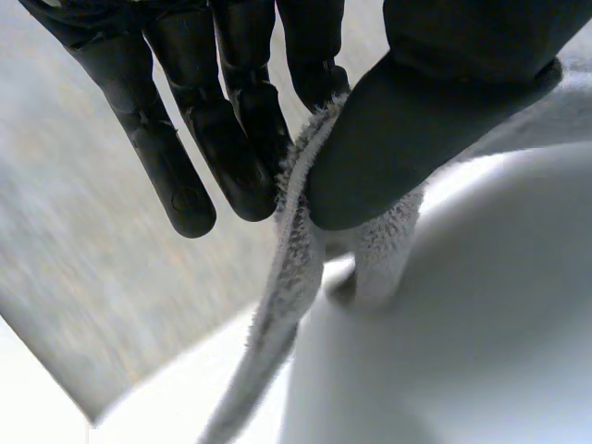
pixel (x=176, y=114) depth value: 0.580m.
pixel (x=140, y=315) distance from viewpoint: 0.593m.
pixel (x=141, y=279) range from camera: 0.589m.
